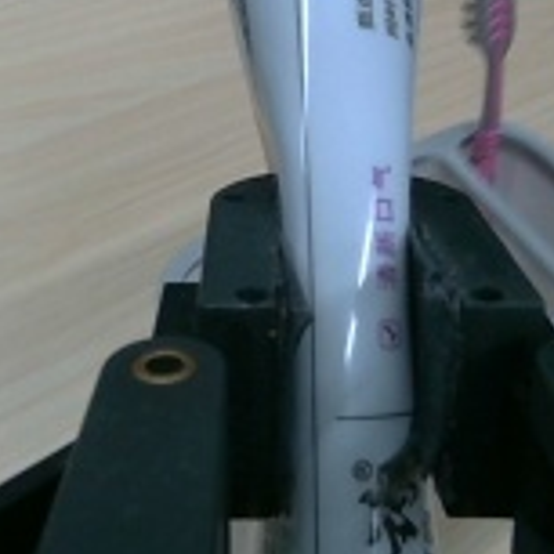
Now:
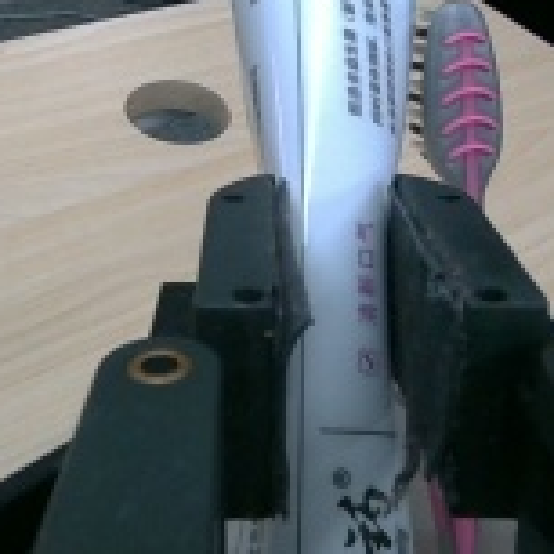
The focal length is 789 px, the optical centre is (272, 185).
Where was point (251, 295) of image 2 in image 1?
on the gripper
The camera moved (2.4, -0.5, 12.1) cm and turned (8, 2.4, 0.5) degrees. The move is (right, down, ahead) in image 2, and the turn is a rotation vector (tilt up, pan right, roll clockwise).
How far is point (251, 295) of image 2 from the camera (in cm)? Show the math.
Same point in image 1: it moves with the camera, so can't triangulate
Estimated depth ≈ 8.0 cm
